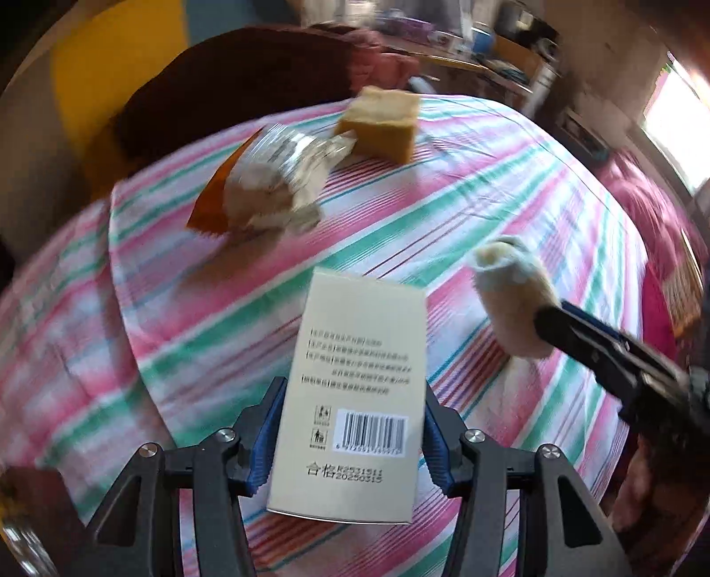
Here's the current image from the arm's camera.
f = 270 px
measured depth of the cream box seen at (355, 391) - 9.2 cm
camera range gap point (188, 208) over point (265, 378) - 4.8 cm
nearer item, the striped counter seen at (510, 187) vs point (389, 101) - point (389, 101)
